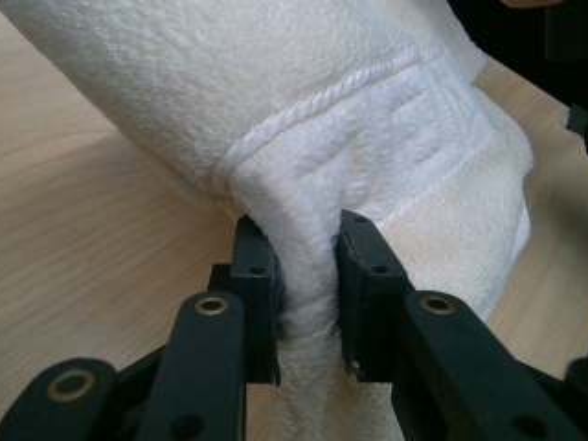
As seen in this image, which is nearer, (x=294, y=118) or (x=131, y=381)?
(x=131, y=381)

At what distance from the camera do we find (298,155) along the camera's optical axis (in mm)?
88

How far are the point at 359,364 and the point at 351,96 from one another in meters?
0.062

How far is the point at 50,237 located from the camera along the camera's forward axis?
0.160 meters

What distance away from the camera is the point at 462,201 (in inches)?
5.05

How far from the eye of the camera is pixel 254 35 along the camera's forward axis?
8.7cm

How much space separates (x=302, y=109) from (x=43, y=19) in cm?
5.7

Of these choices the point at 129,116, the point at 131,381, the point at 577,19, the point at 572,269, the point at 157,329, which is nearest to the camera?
the point at 131,381

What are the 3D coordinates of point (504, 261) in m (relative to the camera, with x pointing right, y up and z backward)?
(0.066, -0.013, -0.132)

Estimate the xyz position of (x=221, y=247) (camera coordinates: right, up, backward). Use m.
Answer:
(-0.034, -0.012, -0.184)

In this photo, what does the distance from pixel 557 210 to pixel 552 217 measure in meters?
0.011

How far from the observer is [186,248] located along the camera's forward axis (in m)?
0.178

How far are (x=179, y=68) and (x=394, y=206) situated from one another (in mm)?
67

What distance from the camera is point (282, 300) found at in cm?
9.0

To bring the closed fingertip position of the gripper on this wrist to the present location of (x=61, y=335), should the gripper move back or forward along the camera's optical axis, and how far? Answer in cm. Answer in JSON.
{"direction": "forward", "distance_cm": 2.7}

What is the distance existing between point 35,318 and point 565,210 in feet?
1.032

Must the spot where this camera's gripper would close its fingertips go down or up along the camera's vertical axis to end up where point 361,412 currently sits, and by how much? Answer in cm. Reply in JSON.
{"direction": "down", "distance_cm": 3.8}

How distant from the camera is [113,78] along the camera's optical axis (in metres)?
0.079

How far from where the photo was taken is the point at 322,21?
0.096 m

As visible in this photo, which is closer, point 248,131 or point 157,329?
point 248,131

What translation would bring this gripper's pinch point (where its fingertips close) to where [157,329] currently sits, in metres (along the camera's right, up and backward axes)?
(-0.055, -0.037, -0.040)

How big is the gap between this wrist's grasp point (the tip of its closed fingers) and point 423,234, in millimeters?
35

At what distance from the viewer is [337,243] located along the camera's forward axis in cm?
9.3

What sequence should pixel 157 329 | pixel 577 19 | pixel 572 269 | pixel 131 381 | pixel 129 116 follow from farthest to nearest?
pixel 572 269, pixel 577 19, pixel 157 329, pixel 129 116, pixel 131 381

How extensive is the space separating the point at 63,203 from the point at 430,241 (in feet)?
0.505

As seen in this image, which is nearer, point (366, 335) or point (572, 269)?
point (366, 335)

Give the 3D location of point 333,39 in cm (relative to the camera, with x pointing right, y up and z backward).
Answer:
(0.9, 4.4, -9.7)
